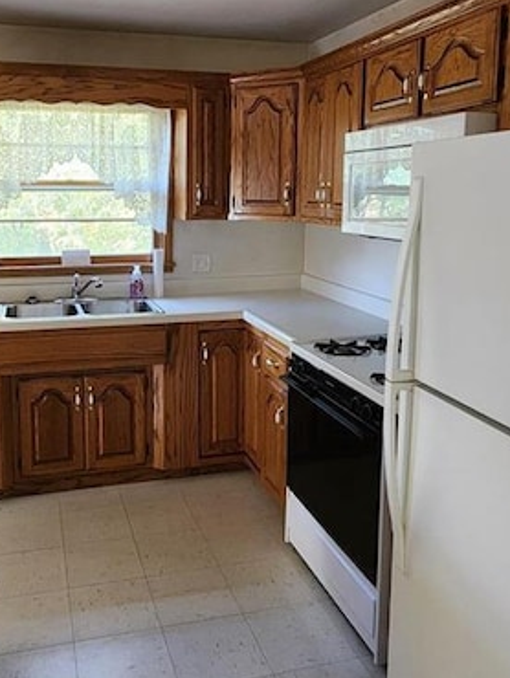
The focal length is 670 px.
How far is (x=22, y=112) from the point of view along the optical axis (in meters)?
3.37

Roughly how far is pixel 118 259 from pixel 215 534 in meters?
1.60

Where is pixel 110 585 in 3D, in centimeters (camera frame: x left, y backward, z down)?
(58, -272, 95)

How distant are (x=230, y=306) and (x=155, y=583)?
4.62 feet

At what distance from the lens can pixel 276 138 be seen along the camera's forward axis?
345cm

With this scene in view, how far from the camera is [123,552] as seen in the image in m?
2.94

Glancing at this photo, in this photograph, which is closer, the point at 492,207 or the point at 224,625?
the point at 492,207

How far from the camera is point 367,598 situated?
2365mm

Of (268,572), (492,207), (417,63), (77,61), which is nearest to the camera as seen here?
(492,207)

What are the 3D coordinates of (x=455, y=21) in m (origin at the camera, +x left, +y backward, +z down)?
(-0.66, -2.16, -1.07)

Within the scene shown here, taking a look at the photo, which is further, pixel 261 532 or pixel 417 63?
pixel 261 532

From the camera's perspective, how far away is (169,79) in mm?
3367

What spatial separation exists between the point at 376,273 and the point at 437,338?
6.09 ft

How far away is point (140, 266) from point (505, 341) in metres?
2.76

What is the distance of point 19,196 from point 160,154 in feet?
2.67

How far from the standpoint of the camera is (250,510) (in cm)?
334

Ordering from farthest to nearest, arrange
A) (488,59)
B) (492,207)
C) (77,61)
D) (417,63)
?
(77,61) → (417,63) → (488,59) → (492,207)

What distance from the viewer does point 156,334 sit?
11.0 ft

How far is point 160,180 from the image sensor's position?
367cm

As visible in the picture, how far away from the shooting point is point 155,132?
3.63 m

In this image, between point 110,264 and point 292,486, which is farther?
point 110,264

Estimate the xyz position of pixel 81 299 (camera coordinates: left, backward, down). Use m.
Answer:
(0.98, -3.67, -0.24)

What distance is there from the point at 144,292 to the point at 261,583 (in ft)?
5.59
